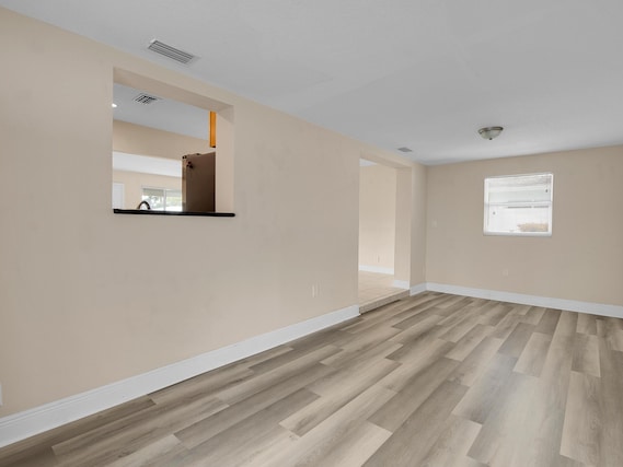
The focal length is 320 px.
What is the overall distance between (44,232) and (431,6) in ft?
8.55

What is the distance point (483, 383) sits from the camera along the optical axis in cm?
254

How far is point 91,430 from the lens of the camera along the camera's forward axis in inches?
79.5

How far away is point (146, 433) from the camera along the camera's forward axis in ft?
6.50

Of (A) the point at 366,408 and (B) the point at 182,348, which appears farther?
(B) the point at 182,348

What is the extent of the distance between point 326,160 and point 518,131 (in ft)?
7.85

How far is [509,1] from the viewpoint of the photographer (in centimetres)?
163

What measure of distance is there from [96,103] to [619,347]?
208 inches

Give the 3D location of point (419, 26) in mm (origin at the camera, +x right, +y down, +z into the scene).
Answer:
(651, -1236, 1871)

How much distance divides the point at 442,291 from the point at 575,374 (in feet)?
11.0

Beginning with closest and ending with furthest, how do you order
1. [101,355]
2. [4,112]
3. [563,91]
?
[4,112] → [101,355] → [563,91]

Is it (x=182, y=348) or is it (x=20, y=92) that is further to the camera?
(x=182, y=348)

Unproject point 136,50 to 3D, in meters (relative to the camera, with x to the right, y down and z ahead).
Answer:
(-1.22, -1.28, 2.28)

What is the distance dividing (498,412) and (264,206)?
2.56 m

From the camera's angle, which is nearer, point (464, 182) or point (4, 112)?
point (4, 112)

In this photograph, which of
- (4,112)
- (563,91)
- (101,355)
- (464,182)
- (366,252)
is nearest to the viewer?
(4,112)

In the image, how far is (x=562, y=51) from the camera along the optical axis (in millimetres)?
2059

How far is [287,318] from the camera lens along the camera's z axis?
137 inches

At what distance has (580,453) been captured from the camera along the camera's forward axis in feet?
5.69

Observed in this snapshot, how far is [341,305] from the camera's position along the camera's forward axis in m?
4.19

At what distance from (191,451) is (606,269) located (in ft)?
18.5

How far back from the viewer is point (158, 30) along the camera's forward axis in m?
2.02

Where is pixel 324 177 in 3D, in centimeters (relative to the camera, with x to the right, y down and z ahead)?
(17, -69, 390)
